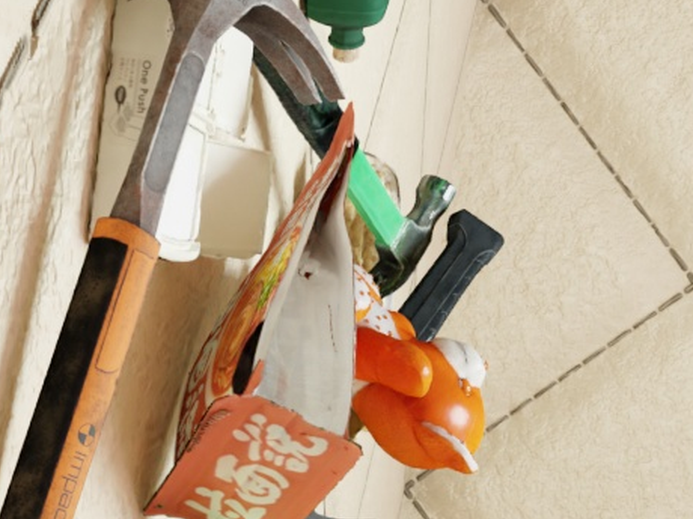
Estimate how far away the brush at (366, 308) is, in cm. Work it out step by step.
Edge pixels: (361, 151), (357, 434)
Real span across the line of sight ≈ 24.3 cm
Apparent span = √((361 − 357)² + (434 − 151)²) = 283 px
Focal length ≈ 1380 px
Depth = focal length × real span ÷ apparent span = 1380 × 24.3 ÷ 283 = 118.5 cm
